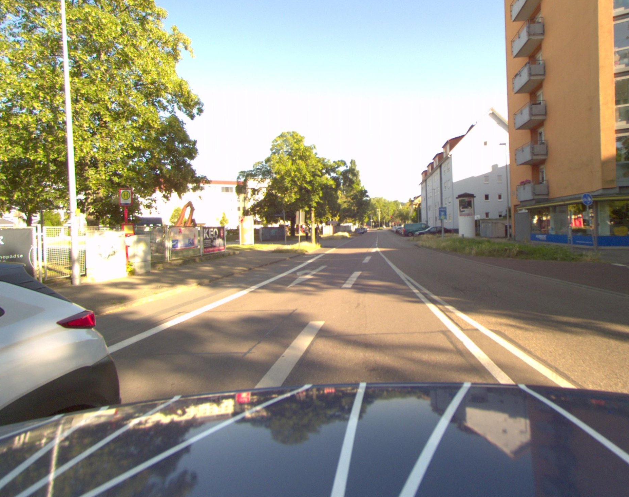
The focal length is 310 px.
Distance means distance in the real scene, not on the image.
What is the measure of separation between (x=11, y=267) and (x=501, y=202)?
162 ft

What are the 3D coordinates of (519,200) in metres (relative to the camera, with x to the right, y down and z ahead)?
(15.48, -3.58, 21.02)

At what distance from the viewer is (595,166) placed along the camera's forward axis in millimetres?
13938

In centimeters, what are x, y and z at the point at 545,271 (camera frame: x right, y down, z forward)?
(818, 85, 988)

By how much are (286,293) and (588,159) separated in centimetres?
1778

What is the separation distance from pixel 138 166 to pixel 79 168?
273 centimetres

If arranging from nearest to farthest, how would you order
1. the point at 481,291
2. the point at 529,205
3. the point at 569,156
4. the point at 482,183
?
the point at 481,291, the point at 569,156, the point at 529,205, the point at 482,183

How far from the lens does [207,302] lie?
27.5ft

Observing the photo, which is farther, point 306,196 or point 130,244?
point 306,196

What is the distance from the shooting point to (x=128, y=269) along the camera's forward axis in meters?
12.3

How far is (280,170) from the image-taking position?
23272mm

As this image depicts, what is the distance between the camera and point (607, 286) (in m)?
7.35

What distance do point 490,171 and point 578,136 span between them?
29.9 m

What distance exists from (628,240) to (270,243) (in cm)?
2913

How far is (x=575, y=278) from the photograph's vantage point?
335 inches

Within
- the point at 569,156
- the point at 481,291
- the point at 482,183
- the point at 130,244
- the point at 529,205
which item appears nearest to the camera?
the point at 481,291

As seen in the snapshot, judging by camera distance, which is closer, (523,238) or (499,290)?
(499,290)

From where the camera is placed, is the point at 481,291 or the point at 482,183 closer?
the point at 481,291

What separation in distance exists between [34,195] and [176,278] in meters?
6.94

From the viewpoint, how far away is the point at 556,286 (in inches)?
307

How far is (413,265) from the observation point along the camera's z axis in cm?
1301

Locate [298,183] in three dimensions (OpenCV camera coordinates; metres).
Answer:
(-1.23, -5.50, 26.40)

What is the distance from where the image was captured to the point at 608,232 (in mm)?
14042
